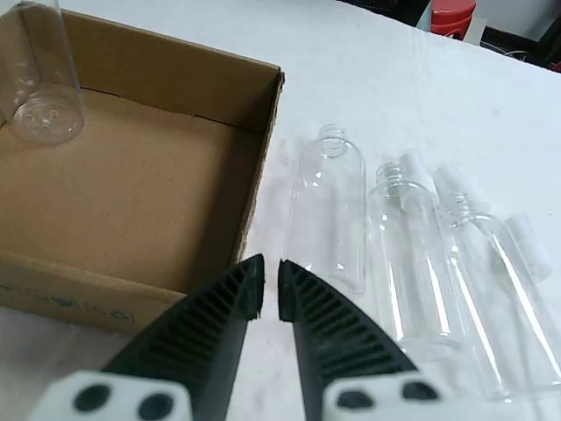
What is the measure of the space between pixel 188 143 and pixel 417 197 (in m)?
0.15

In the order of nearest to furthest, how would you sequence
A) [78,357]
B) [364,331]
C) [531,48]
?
[364,331]
[78,357]
[531,48]

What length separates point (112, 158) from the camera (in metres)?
0.23

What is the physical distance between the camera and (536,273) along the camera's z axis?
9.57 inches

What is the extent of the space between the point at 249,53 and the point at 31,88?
0.16 m

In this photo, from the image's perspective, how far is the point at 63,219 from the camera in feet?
0.68

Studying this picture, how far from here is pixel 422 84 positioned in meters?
0.34

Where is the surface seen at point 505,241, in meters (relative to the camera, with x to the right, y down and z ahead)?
(0.144, 0.023, 0.252)

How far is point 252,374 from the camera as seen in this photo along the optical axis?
18.3 centimetres

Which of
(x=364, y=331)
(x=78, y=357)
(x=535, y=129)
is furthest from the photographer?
(x=535, y=129)

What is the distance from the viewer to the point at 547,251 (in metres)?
0.26

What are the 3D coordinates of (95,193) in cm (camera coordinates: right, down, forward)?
(-9.9, -0.6, 21.9)

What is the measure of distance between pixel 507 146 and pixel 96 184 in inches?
11.51

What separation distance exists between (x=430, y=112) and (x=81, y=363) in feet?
0.95

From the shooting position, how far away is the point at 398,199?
0.26 m

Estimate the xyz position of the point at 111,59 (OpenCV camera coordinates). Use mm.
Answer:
(-97, -86, 237)

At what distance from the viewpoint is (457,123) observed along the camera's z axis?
314 mm

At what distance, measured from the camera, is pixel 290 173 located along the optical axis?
257 mm

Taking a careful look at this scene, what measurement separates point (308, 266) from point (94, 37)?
0.579 feet

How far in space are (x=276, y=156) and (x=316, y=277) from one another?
0.15 m

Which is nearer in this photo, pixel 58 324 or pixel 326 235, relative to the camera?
pixel 58 324

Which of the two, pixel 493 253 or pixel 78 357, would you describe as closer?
pixel 78 357

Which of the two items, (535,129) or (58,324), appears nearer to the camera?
(58,324)
